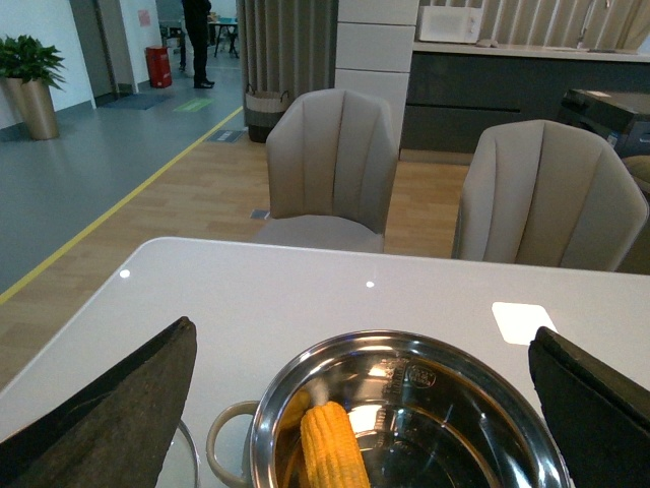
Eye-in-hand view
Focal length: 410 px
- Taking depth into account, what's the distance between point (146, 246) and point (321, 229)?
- 76.2 centimetres
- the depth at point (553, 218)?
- 113.5 centimetres
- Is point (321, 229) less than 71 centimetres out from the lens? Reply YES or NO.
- NO
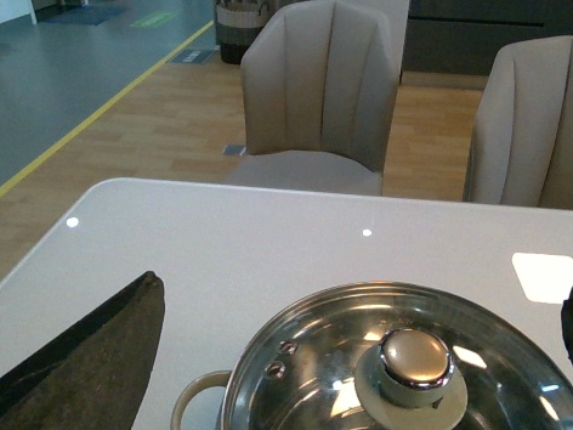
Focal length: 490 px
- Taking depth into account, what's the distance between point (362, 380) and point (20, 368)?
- 26.2 centimetres
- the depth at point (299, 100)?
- 151.8 centimetres
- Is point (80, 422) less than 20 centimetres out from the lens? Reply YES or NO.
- YES
